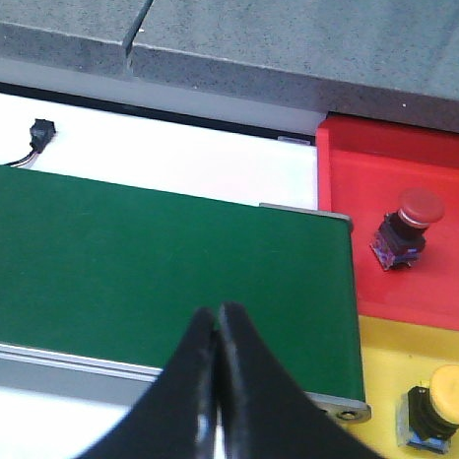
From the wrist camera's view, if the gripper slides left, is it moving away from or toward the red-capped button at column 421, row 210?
away from
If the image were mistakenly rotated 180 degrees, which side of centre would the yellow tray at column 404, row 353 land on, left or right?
left
